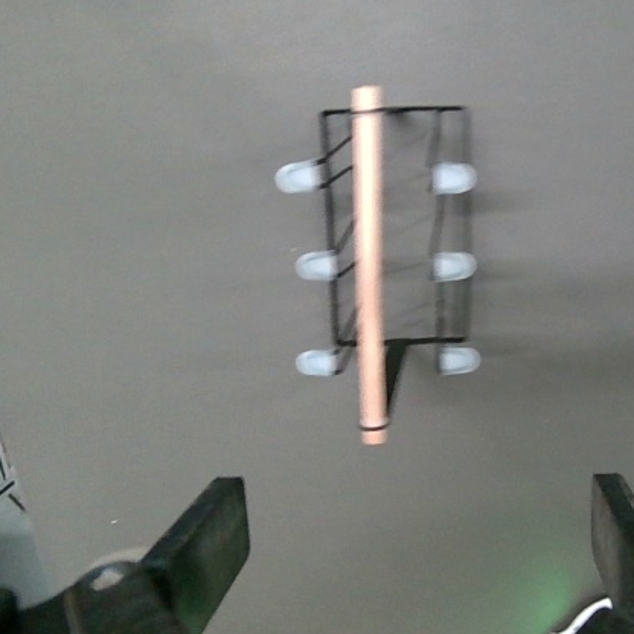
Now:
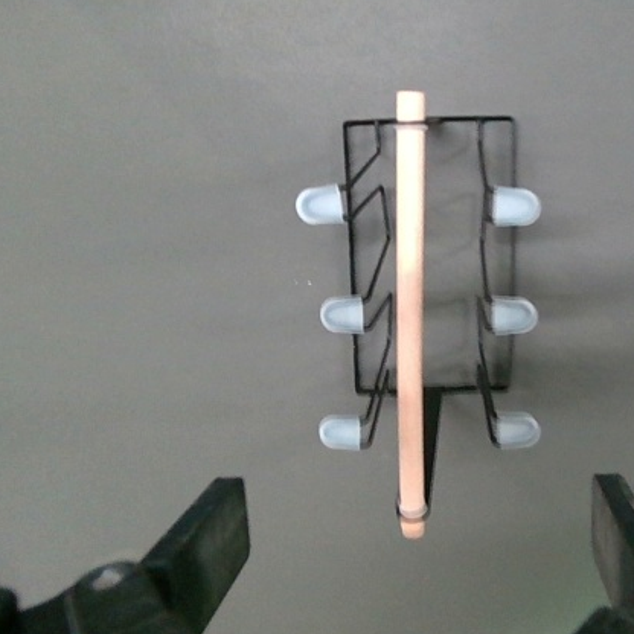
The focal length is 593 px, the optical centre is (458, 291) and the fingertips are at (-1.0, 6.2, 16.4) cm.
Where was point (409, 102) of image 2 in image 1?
[364, 95]
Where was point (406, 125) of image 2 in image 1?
[362, 113]
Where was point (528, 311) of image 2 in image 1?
[466, 262]
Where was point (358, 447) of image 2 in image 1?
[329, 373]
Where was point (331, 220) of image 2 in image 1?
[307, 189]
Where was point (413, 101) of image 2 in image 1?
[368, 94]
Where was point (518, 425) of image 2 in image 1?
[460, 355]
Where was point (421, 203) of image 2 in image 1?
[375, 175]
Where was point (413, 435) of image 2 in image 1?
[373, 361]
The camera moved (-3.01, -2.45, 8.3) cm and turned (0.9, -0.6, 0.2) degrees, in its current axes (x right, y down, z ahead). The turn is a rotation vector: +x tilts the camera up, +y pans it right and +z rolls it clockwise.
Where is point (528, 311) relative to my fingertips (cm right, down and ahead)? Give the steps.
Same point in image 1: (466, 262)
Lens distortion: small
Without the rotation = (466, 262) rotated by (-0.9, 0.6, -0.2) degrees = (472, 271)
Shift in x = 472 - 528 = -56 px
Pixels from centre = 472 - 458 = 14 px
Depth = (focal length * move right - pixels from centre * move ahead) / shift = (593 * (-3.01) - 14 * 8.3) / (-56) = (-1784.93 - 116.2) / (-56) = -1901.13 / (-56) = 33.9 cm
Right of the camera = (x - centre x) * depth / focal length = (528 - 458) * 33.9 / 593 = 4.0 cm
Down from the camera = (y - centre y) * depth / focal length = (311 - 291) * 33.9 / 593 = 1.1 cm
Offset = (right, down, depth) - fingertips = (4.0, 1.1, 33.9) - (-1.0, 6.2, 16.4) = (5.0, -5.1, 17.5) cm
Between the fingers? no
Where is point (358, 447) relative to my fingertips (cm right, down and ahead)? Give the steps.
Same point in image 1: (329, 373)
Lens distortion: small
Without the rotation = (329, 373) rotated by (-0.9, 0.6, -0.2) degrees = (336, 383)
Shift in y = 383 - 447 = -64 px
Pixels from centre = 383 - 291 = 92 px
Depth = (focal length * move down - pixels from centre * move ahead) / shift = (593 * (-2.45) - 92 * 8.3) / (-64) = (-1452.85 - 763.6) / (-64) = -2216.45 / (-64) = 34.6 cm
Right of the camera = (x - centre x) * depth / focal length = (358 - 458) * 34.6 / 593 = -5.8 cm
Down from the camera = (y - centre y) * depth / focal length = (447 - 291) * 34.6 / 593 = 9.1 cm
Offset = (right, down, depth) - fingertips = (-5.8, 9.1, 34.6) - (-1.0, 6.2, 16.4) = (-4.8, 2.9, 18.2) cm
Between the fingers? no
